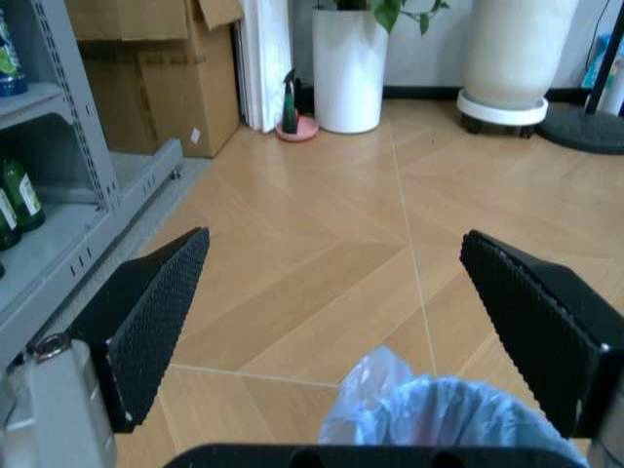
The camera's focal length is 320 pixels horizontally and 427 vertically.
Question: Please estimate how far pixel <472, 411> lies from pixel <172, 134>. [feet]
Answer: 4.5 feet

Question: What's farther from the viewpoint: pixel <260, 305> or pixel <322, 123>?
Answer: pixel <322, 123>

Question: Estimate the real-world distance between pixel <322, 123> and pixel <489, 83>. [feet]
Answer: 2.5 feet

Question: What's the straight distance from pixel <260, 305> over to pixel <77, 20> (feet)?
Answer: 3.6 feet

Question: Need to know the nearer one: pixel <472, 411> or pixel <489, 83>.
Answer: pixel <472, 411>

